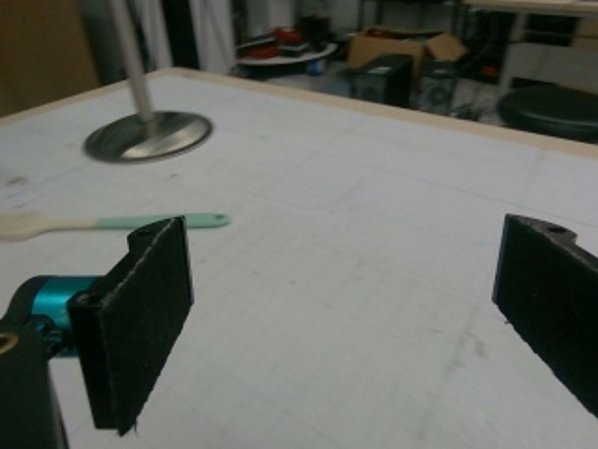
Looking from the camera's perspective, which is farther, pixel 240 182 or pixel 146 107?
pixel 146 107

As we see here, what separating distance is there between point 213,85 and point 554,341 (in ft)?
2.115

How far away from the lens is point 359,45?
2.622 m

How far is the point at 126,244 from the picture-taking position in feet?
1.021

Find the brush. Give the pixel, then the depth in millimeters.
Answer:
(96,225), 332 millimeters

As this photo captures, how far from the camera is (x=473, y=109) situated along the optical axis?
2.122 m

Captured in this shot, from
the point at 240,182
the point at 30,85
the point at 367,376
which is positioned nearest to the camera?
the point at 367,376

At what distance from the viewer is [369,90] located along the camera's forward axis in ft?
5.768

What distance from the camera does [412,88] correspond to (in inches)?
78.11

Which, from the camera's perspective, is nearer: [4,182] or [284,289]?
[284,289]

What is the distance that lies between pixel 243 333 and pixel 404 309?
0.322 ft

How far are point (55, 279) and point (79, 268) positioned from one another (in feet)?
0.781

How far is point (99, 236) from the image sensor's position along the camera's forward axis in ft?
1.051

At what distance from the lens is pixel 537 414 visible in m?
0.192

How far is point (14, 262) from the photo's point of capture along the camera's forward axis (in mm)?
298

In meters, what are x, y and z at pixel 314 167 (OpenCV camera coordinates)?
(0.016, -0.057, 0.405)

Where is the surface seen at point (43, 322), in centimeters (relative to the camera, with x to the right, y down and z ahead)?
(-4.5, 1.7, 7.1)

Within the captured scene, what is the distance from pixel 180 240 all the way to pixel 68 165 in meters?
0.401
